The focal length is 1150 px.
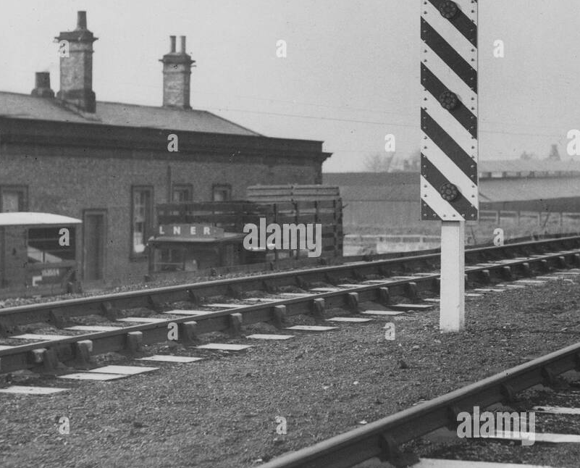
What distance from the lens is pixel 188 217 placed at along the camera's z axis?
1142 inches

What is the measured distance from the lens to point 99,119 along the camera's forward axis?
112 feet

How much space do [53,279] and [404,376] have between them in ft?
50.3

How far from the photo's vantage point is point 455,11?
11.6m

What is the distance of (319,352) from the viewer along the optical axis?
10581 millimetres

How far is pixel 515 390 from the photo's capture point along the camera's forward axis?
26.4 feet

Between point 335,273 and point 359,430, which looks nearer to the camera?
point 359,430

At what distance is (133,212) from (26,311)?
20.7 metres

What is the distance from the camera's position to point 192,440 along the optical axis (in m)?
6.97

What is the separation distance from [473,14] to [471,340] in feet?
10.7

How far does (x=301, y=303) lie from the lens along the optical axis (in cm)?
1345

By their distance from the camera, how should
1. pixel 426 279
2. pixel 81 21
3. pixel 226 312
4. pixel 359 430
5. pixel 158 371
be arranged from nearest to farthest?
pixel 359 430 < pixel 158 371 < pixel 226 312 < pixel 426 279 < pixel 81 21

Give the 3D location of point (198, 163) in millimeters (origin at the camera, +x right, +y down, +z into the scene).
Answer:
(-2844, -2181, 35540)

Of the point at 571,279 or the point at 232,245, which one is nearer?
the point at 571,279

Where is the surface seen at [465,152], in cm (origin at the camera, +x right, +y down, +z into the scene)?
(179, -83, 1176)

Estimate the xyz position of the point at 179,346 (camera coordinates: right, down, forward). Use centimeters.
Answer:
(-106, 108, 1096)

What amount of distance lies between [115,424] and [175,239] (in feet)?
68.0

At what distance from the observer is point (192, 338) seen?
11193 mm

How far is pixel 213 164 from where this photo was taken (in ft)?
119

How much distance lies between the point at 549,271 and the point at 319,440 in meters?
14.7

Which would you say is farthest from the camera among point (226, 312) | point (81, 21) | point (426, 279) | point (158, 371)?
point (81, 21)

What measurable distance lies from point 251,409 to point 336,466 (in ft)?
7.24

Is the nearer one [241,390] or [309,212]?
[241,390]
